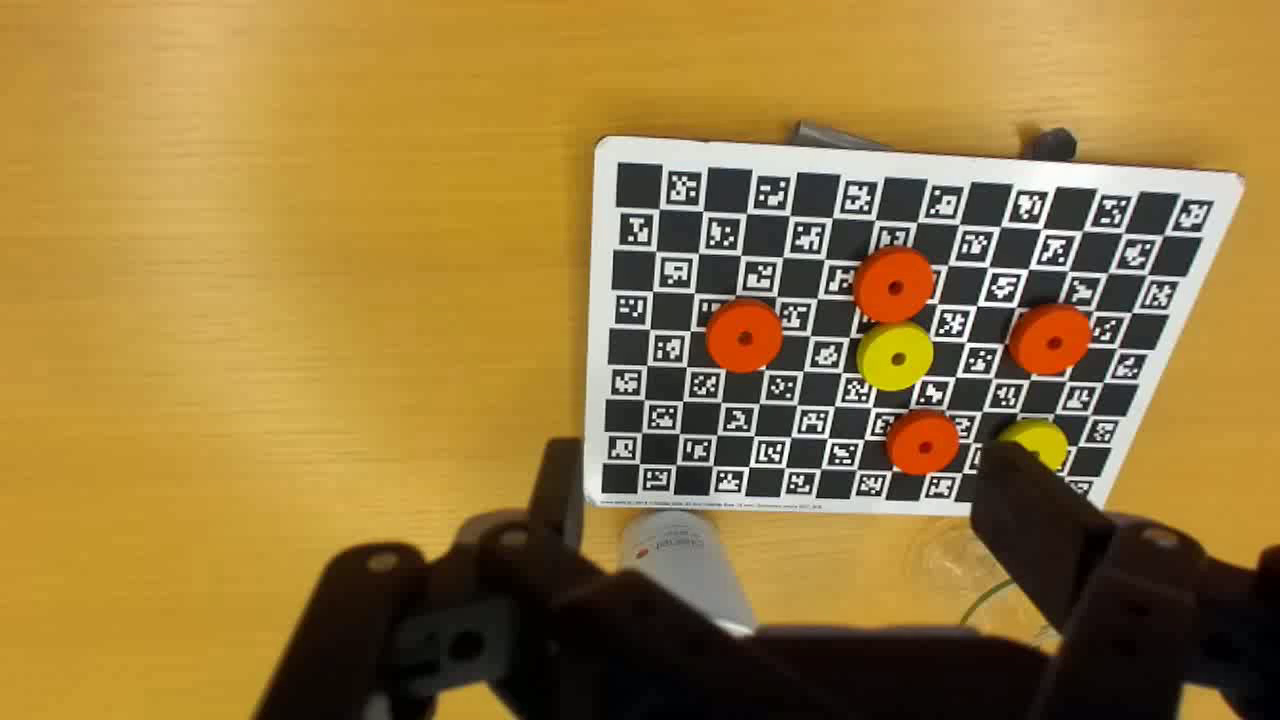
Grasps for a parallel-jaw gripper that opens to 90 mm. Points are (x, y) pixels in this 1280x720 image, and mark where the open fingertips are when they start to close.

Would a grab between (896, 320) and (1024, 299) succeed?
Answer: No

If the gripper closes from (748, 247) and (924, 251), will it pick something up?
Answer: No

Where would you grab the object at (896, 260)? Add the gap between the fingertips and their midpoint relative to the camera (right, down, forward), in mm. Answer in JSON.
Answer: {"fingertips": [[884, 230], [900, 393]], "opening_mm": 90, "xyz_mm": [122, -23, 359]}

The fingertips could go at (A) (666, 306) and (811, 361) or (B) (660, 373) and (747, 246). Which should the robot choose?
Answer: A

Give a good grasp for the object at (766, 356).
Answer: [[686, 352], [799, 310]]

